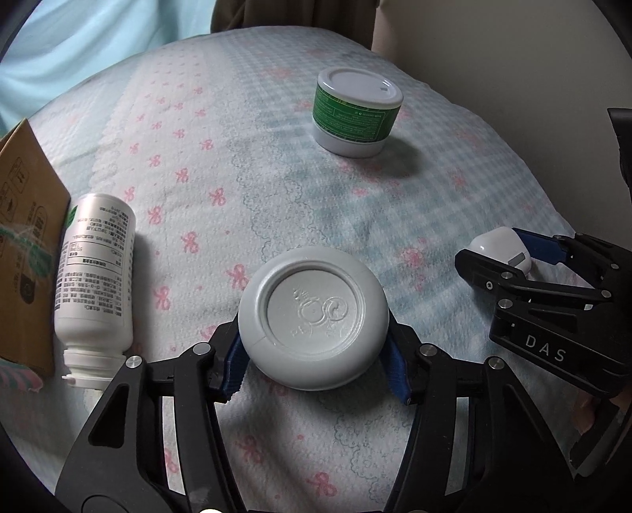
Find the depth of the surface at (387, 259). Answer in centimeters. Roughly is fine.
14
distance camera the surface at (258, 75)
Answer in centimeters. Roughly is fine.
25
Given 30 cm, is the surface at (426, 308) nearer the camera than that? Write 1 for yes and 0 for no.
1
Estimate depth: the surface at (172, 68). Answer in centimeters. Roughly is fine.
27
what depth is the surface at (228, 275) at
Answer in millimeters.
127
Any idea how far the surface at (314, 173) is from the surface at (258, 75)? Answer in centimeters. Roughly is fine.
20
